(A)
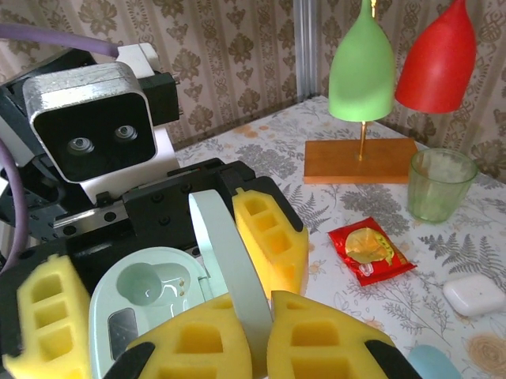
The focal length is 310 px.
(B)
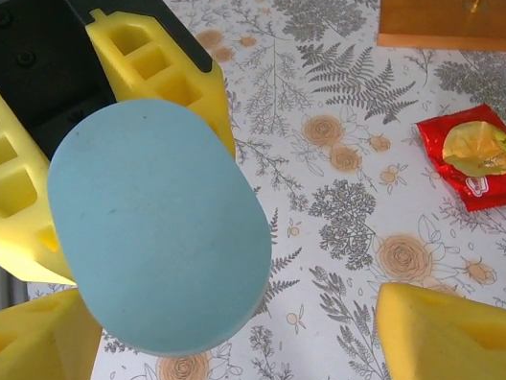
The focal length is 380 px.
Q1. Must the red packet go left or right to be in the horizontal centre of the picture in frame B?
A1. Left

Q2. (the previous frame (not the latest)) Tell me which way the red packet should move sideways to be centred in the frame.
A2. Left

